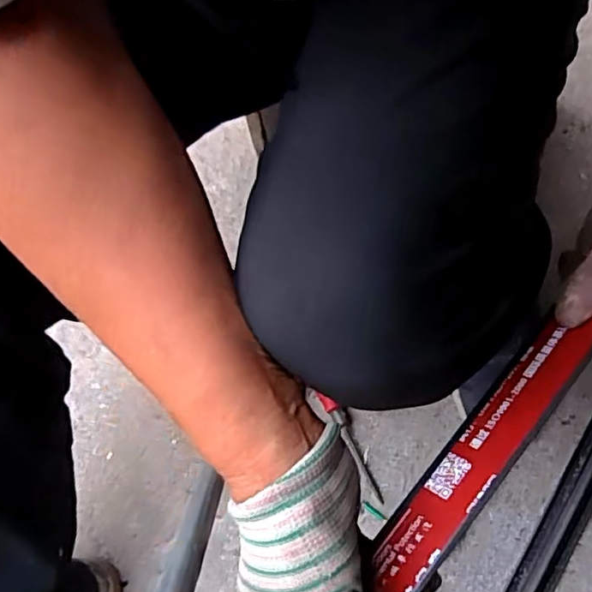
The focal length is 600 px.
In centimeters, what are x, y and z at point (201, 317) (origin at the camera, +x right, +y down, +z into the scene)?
(-4.0, 1.3, 28.2)

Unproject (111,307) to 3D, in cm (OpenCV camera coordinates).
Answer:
(-7.7, 0.9, 28.1)

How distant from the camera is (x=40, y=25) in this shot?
28.6 centimetres

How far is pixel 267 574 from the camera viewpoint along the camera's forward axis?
0.857ft

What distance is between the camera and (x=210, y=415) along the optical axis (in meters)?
0.275

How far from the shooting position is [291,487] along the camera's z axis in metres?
0.265

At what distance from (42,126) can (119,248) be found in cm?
5.2

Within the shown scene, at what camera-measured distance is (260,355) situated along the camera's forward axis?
0.294 meters

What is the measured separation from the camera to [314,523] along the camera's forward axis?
0.847 feet

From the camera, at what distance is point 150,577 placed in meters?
0.648

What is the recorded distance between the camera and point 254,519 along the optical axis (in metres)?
0.267

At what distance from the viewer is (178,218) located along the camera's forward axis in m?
0.296

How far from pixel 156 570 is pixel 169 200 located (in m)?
0.503

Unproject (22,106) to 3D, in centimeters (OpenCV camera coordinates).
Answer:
(-10.2, -6.8, 27.6)
